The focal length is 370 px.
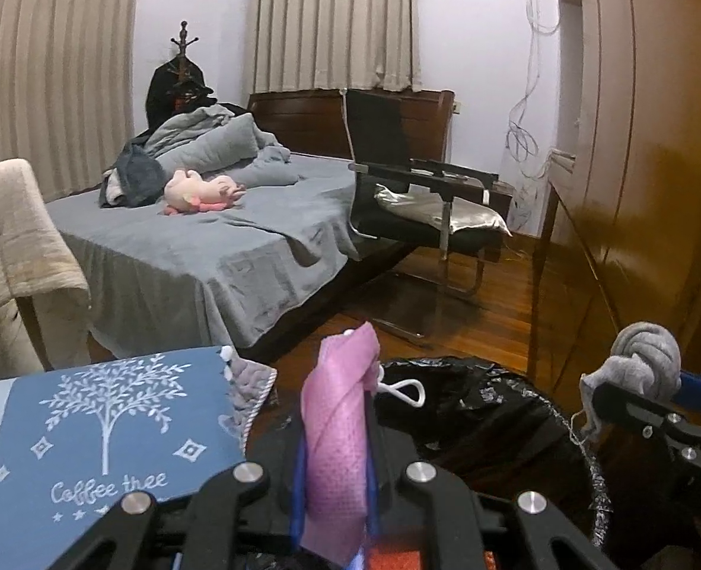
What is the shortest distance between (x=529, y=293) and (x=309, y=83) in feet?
7.450

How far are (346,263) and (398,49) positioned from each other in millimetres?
1840

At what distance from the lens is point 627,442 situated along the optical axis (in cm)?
31.8

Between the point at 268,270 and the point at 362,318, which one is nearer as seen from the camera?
the point at 268,270

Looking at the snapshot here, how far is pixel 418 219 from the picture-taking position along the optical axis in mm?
1271

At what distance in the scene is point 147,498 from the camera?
5.8 centimetres

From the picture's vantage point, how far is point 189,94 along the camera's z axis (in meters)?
2.572

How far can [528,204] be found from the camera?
2308 millimetres

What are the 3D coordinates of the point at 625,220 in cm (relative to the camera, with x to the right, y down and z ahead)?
(47.0, -12.0, 48.7)

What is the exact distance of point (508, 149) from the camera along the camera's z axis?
225.0cm

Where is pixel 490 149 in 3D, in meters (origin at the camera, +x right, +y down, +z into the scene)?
(0.985, -0.961, 2.312)

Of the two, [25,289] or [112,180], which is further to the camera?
[112,180]

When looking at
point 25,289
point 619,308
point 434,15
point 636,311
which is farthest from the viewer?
point 434,15

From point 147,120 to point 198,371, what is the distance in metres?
3.056

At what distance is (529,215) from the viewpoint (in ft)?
7.653

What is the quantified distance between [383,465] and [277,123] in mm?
3236

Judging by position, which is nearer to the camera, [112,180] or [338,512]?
[338,512]

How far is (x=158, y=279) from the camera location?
35.00 inches

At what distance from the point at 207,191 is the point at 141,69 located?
222.3cm

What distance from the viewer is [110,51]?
1.933 meters

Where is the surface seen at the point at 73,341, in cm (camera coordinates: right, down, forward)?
(-58.9, 10.7, 60.8)

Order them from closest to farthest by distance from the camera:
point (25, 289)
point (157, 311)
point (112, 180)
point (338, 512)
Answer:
point (338, 512) < point (25, 289) < point (157, 311) < point (112, 180)

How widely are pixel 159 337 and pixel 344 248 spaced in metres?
0.765
